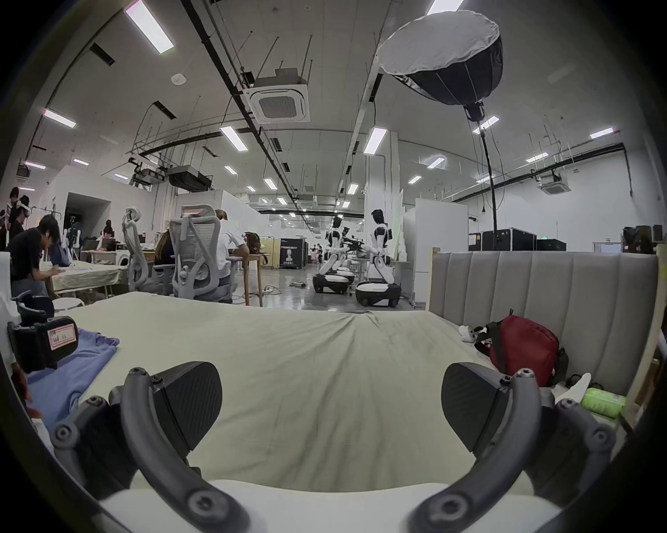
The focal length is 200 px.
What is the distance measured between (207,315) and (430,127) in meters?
6.937

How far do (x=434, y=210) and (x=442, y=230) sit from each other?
33.5 cm

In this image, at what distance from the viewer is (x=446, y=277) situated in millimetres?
905

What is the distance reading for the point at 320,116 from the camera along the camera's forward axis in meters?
4.708

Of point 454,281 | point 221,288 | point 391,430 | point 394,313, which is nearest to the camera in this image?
point 391,430

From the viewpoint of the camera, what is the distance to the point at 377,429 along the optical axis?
268 millimetres

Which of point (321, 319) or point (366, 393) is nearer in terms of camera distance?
point (366, 393)

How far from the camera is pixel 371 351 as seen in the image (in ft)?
1.923

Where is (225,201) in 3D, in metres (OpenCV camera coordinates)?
(-3.867, -2.338, 6.196)

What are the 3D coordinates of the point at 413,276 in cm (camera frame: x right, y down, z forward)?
(130.6, 15.2, 307.8)

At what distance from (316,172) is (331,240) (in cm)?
511.4

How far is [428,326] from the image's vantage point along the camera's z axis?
0.806m

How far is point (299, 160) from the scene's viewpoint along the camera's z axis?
23.140ft

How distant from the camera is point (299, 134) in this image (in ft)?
18.609

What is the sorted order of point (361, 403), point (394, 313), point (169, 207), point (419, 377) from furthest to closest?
point (169, 207) → point (394, 313) → point (419, 377) → point (361, 403)

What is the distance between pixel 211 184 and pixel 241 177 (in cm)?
136.3

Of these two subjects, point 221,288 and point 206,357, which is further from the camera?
point 221,288

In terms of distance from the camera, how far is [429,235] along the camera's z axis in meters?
2.906

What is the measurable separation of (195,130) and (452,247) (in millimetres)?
7506

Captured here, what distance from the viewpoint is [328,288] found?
3.837 metres

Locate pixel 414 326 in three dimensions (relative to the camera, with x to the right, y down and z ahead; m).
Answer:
(0.363, 0.267, 0.818)

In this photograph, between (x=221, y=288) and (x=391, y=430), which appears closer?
(x=391, y=430)

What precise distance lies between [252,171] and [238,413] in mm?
8338
